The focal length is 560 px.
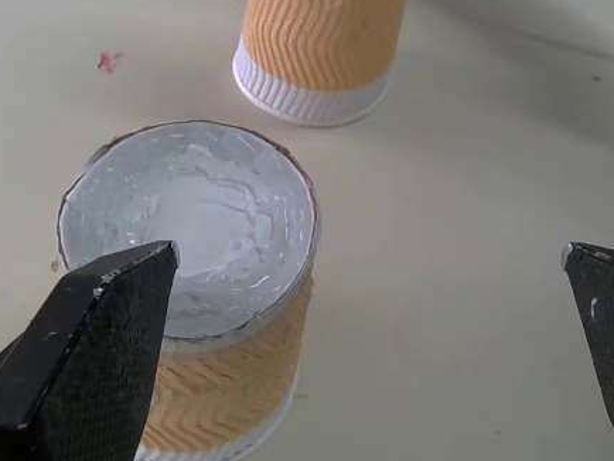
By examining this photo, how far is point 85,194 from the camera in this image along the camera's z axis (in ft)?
0.390

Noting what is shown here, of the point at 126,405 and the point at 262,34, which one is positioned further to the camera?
the point at 262,34

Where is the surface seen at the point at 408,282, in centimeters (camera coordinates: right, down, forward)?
(3.9, 2.0, 21.8)

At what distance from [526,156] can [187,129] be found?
0.190 meters

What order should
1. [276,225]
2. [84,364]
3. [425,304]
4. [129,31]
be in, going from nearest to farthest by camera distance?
[84,364] → [276,225] → [425,304] → [129,31]

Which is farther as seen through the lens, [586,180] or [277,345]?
[586,180]

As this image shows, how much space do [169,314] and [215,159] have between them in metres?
0.038

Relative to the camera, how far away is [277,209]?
0.122 m

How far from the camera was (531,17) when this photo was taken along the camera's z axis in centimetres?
32.5

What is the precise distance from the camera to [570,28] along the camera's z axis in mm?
327

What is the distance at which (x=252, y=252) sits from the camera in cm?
11.8

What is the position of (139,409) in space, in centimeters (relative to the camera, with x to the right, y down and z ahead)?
(-2.5, 2.7, 8.4)

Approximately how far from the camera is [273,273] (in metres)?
0.115

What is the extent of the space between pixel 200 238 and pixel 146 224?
1.2 centimetres

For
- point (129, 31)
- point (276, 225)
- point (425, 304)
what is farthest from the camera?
point (129, 31)

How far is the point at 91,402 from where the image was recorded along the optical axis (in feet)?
0.226

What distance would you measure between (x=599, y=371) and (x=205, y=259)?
7.6 centimetres

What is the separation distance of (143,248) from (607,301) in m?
0.077

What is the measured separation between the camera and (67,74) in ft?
0.790

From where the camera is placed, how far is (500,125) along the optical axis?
271mm

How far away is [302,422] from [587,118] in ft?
0.719

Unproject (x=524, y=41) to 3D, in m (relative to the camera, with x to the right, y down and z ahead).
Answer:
(0.123, -0.108, 0.311)

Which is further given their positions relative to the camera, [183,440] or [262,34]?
[262,34]
